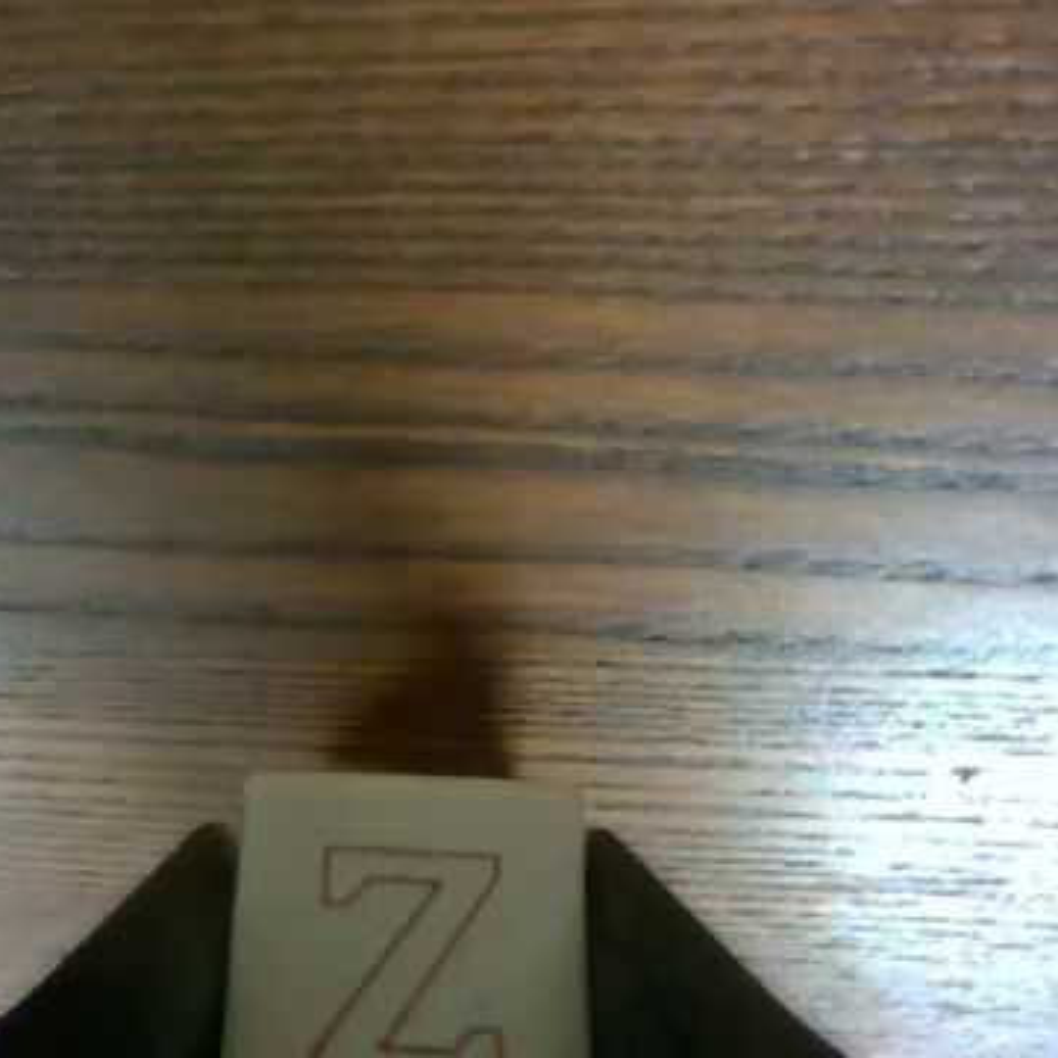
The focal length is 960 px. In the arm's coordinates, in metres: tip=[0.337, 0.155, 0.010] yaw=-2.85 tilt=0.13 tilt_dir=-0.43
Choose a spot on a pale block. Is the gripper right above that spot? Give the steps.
Pale block: pixel (412, 877)
Spot straight below the gripper: (398, 875)
Offset right in the picture ≈ 0.003 m
Offset up in the picture ≈ 0.005 m
Picture right, in the arm's axes = (cos(yaw), sin(yaw)) = (cos(-2.85), sin(-2.85)) = (-0.958, -0.287)
Picture up, in the arm's axes = (-sin(yaw), cos(yaw)) = (0.287, -0.958)
Move = offset right * picture right + offset up * picture up = 0.003 * (-0.958, -0.287) + 0.005 * (0.287, -0.958) = (-0.001, -0.006) m
New position = tip + move = (0.337, 0.155) + (-0.001, -0.006) = (0.336, 0.149) m
Distance to move = sqrt((-0.001)^2 + (-0.006)^2) = 0.006 m
Lined up (within 0.02 m)? 0.006 < 0.02, so yes
